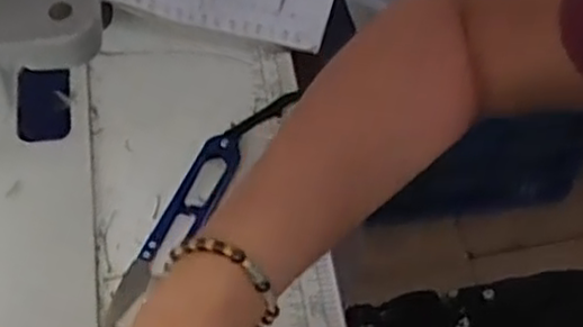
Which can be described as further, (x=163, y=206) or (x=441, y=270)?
(x=441, y=270)

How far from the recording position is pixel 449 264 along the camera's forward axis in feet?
4.474

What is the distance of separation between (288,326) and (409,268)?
0.987 metres

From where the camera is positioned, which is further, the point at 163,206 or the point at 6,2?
the point at 163,206

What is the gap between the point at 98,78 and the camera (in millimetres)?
481

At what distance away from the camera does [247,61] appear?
476mm

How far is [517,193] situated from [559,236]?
0.113m

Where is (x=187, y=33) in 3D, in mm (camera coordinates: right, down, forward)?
(-62, -78, 483)

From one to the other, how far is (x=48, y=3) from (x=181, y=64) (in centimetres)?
12.0

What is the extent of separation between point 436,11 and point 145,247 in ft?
0.603

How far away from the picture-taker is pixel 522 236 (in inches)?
54.49

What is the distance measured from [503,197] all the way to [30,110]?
1.041 meters

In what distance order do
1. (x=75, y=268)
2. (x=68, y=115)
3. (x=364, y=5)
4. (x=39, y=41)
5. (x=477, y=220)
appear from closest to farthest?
(x=39, y=41) → (x=75, y=268) → (x=68, y=115) → (x=364, y=5) → (x=477, y=220)

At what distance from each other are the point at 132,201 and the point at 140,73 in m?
0.085

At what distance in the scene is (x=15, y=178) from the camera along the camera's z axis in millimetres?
430

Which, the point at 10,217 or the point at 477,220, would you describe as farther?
the point at 477,220

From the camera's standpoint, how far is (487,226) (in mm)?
1365

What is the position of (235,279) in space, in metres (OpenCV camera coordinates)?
(-0.020, 0.041, 0.289)

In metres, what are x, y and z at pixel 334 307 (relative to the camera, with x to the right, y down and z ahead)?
(0.021, 0.070, 0.396)

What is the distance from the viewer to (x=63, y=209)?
1.398 feet

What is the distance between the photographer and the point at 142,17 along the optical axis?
1.576ft

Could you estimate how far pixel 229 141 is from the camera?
43.5 centimetres

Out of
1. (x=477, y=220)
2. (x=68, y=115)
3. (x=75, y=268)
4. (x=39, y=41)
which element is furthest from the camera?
(x=477, y=220)
